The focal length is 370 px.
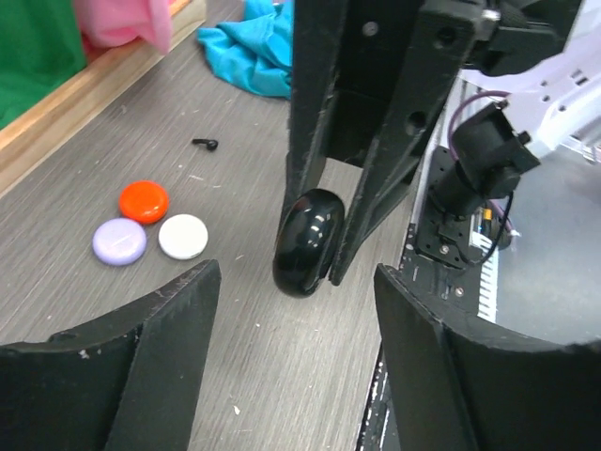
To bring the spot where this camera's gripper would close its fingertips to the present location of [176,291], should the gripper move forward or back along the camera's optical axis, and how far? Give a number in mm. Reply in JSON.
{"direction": "back", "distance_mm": 43}

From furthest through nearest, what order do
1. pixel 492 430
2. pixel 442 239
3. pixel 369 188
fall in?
pixel 442 239, pixel 369 188, pixel 492 430

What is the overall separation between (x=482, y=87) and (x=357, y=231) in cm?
66.2

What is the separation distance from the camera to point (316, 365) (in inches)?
14.30

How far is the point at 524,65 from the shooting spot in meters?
0.232

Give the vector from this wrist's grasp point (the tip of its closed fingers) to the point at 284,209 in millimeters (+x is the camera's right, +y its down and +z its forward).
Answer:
(-5, -25, 22)

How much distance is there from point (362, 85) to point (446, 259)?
0.337 m

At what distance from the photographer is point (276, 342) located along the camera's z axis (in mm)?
365

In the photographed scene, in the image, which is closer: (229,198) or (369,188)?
(369,188)

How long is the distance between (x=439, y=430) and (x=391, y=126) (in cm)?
11.2

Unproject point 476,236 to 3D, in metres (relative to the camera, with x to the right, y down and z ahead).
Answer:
(0.238, 0.013, 0.496)

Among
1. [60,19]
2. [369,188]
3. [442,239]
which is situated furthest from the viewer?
[442,239]

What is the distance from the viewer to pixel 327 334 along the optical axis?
381mm

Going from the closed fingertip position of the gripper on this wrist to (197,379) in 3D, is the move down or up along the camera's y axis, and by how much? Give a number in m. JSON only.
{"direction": "down", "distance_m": 0.032}

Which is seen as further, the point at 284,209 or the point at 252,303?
the point at 252,303

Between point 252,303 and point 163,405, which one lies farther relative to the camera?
point 252,303

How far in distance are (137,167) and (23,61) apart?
157 millimetres

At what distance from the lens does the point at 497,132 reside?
0.389 metres

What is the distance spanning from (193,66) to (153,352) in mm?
532

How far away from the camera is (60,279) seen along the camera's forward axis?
1.131ft

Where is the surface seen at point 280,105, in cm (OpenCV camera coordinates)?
(-3.0, -17.5, 53.3)

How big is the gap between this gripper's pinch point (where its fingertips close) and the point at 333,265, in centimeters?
2.8

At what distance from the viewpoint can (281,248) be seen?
145 millimetres

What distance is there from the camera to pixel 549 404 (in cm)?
5.0

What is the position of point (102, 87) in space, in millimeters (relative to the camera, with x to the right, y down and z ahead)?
(-235, -165, 434)

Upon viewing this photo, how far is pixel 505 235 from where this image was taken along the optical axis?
507mm

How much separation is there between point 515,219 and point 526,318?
0.152 m
